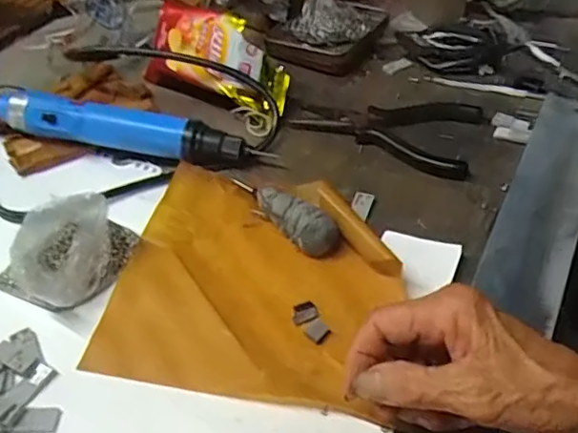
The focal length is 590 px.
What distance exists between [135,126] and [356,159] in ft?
0.601

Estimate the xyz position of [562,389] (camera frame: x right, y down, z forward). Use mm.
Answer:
(116, 74, 251)

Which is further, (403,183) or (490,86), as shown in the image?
(490,86)

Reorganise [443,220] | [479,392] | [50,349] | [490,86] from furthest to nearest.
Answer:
1. [490,86]
2. [443,220]
3. [50,349]
4. [479,392]

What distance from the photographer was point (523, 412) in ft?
0.822

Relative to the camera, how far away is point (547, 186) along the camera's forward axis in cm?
44.2

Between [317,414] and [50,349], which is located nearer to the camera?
[317,414]

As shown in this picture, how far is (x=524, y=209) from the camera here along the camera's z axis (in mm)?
430

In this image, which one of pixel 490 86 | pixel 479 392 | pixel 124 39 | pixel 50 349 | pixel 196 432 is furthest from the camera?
pixel 124 39

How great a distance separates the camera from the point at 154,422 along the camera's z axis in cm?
32.3

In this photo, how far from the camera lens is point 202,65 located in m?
0.514

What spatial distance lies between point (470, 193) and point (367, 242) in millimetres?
115

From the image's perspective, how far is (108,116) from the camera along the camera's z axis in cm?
48.7

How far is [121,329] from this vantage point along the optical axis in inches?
14.37

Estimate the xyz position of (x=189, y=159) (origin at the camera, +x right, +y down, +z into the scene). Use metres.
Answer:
(-0.080, -0.046, 0.475)

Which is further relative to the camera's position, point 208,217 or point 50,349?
point 208,217

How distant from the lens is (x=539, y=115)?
1.657 ft

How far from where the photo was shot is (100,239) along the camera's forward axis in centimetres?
40.8

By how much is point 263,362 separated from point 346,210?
0.121m

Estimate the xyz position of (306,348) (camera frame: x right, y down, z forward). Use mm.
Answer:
(10, 78, 349)

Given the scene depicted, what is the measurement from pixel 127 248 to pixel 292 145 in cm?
16.8

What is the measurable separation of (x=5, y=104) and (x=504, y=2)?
0.516 m

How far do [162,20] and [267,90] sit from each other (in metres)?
0.139
